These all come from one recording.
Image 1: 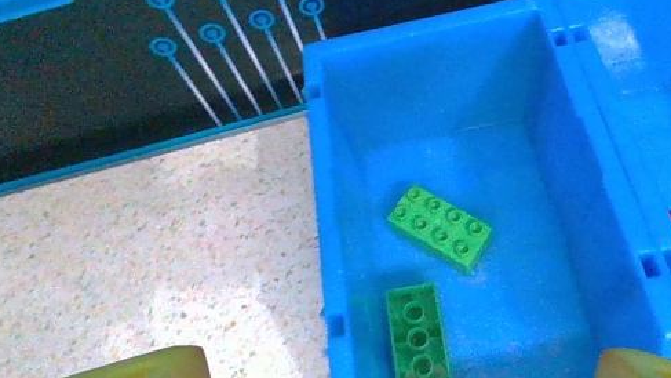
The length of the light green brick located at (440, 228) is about 7 cm.
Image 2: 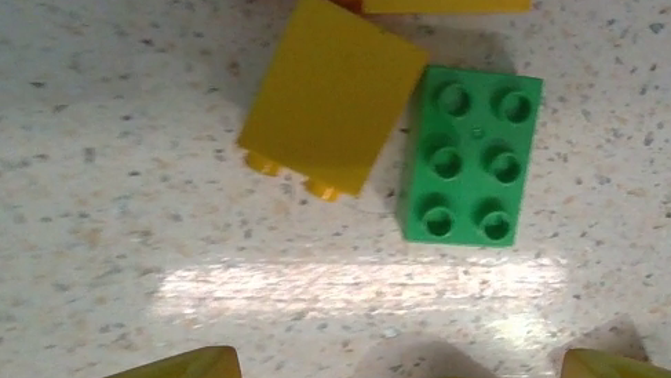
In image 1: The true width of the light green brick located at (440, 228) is 3 cm.
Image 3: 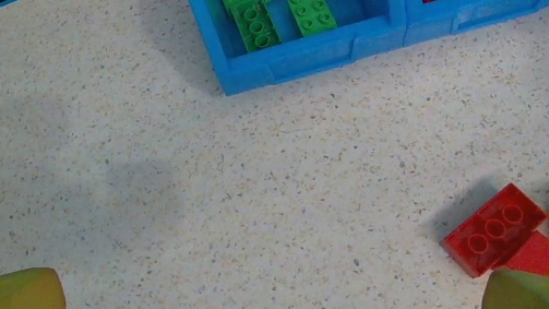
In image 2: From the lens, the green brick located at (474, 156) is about 14 cm away.
